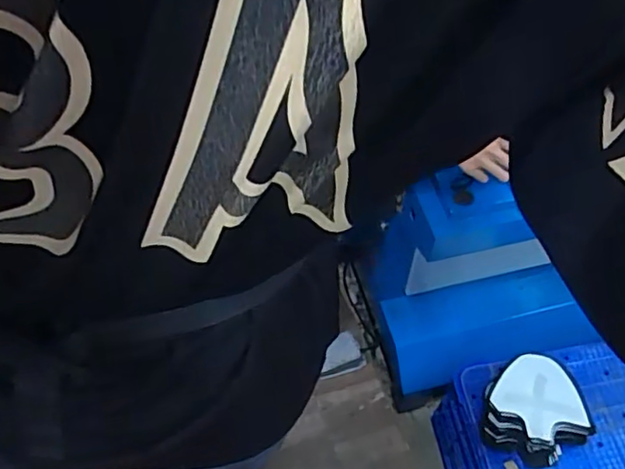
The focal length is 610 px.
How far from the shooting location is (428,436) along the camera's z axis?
5.506 ft

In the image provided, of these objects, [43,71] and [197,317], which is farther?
[197,317]

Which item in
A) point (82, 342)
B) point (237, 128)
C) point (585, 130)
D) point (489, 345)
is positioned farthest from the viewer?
point (489, 345)

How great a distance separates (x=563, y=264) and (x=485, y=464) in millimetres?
1233

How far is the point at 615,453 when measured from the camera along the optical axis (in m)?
1.342

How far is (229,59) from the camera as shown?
0.212 metres

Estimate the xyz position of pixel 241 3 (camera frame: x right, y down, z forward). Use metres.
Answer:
(-0.020, -0.066, 0.197)

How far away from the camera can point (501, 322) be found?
162.2 centimetres

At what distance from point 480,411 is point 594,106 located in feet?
4.362

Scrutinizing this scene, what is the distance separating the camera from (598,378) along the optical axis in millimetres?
1447

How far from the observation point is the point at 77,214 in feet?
0.899

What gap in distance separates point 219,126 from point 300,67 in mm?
41

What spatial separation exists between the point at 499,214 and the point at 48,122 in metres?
1.033

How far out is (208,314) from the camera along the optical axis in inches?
14.93

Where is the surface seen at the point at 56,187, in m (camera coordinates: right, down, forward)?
(-0.104, -0.016, 0.266)

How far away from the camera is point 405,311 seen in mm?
1637

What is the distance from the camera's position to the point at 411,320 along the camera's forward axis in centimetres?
162.8

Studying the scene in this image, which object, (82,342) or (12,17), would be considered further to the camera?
(82,342)

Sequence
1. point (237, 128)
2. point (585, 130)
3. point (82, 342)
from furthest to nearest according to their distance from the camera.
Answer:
1. point (82, 342)
2. point (237, 128)
3. point (585, 130)

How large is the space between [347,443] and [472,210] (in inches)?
25.70

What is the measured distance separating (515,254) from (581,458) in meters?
0.576

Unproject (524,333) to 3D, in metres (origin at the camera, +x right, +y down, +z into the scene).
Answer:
(0.572, 0.272, 1.572)
